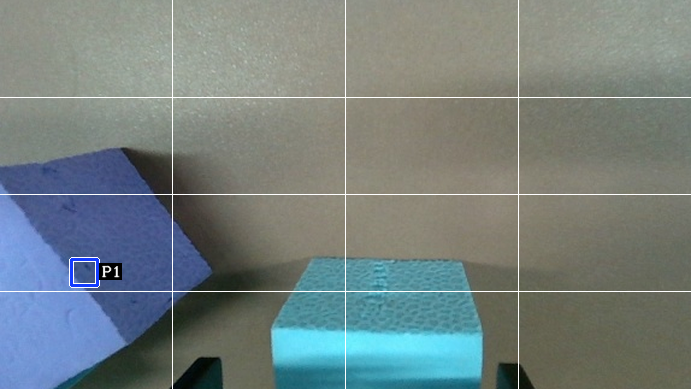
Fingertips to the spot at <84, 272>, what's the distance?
about 94 mm
